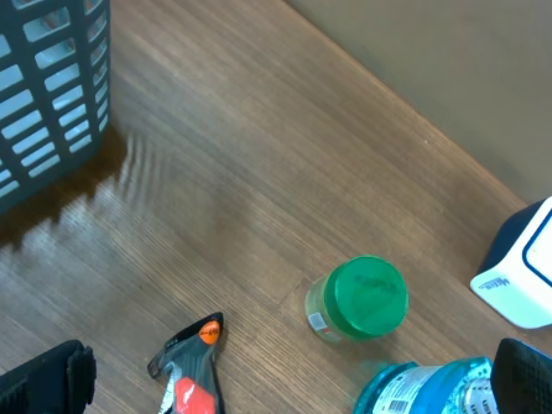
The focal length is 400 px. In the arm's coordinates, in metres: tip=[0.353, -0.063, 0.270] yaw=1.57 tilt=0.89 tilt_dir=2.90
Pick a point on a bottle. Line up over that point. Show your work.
Bottle: pixel (422, 404)
Where the gripper would land: (199, 379)
Offset right in the image ≈ 0.147 m
Offset up in the image ≈ -0.016 m
Image right, in the arm's axes = (cos(yaw), sin(yaw)) = (cos(1.57), sin(1.57)) = (0.001, 1.000)
Image up, in the arm's axes = (-sin(yaw), cos(yaw)) = (-1.000, 0.001)
Move = offset right × image right + offset up × image up = 0.147 × (0.001, 1.000) + (-0.016) × (-1.000, 0.001) = (0.016, 0.147) m
New position = tip + move = (0.353, -0.063) + (0.016, 0.147) = (0.369, 0.084) m
Length of the move = √(0.016² + 0.147²) = 0.148 m
Lined up already (within 0.02 m)? 0.148 ≥ 0.02, so no
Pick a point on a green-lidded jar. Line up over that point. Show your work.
Green-lidded jar: pixel (357, 299)
Where the gripper would land: (199, 379)
Offset right in the image ≈ 0.112 m
Offset up in the image ≈ 0.061 m
Image right, in the arm's axes = (cos(yaw), sin(yaw)) = (cos(1.57), sin(1.57)) = (0.001, 1.000)
Image up, in the arm's axes = (-sin(yaw), cos(yaw)) = (-1.000, 0.001)
Move = offset right × image right + offset up × image up = 0.112 × (0.001, 1.000) + 0.061 × (-1.000, 0.001) = (-0.061, 0.112) m
New position = tip + move = (0.353, -0.063) + (-0.061, 0.112) = (0.292, 0.049) m
Length of the move = √((-0.061)² + 0.112²) = 0.128 m
Lined up already (within 0.02 m)? 0.128 ≥ 0.02, so no
